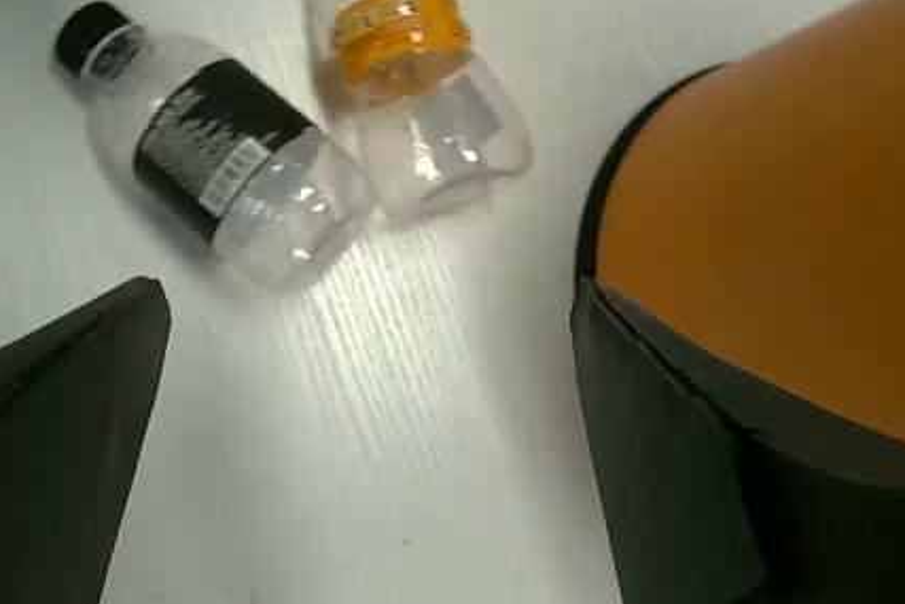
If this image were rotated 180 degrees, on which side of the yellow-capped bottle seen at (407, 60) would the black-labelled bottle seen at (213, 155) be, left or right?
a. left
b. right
b

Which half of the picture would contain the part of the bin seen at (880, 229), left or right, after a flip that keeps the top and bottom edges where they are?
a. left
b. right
a

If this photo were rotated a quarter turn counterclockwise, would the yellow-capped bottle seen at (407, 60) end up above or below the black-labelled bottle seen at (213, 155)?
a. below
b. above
b

